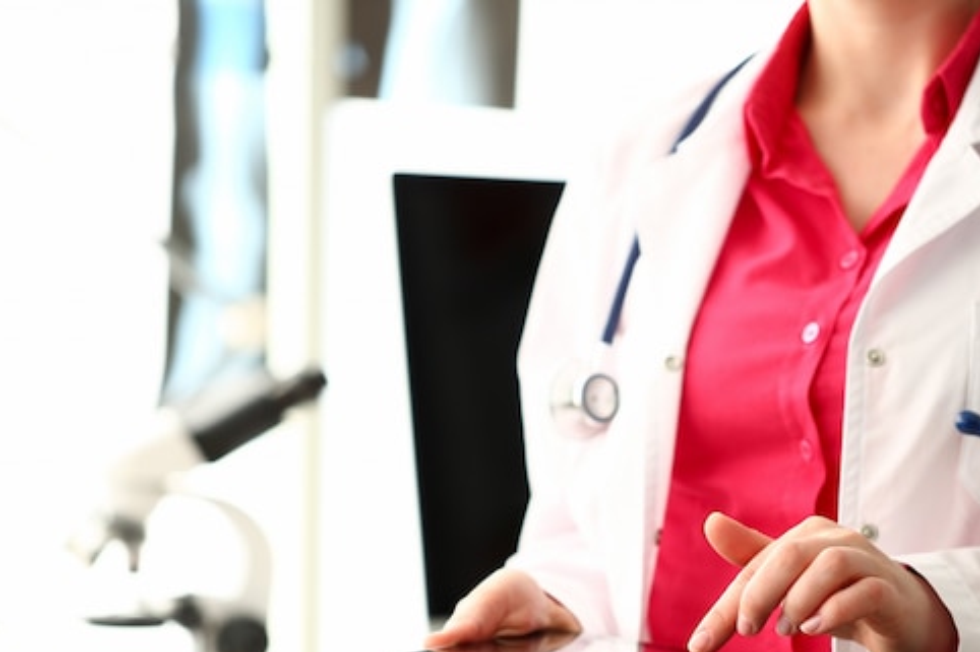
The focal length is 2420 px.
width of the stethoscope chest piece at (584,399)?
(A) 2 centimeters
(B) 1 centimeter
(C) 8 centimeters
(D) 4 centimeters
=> D
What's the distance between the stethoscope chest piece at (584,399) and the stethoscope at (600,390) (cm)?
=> 1 centimeter
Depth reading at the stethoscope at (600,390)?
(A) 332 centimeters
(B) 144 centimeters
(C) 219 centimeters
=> B
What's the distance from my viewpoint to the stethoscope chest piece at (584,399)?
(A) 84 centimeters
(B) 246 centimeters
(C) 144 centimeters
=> C
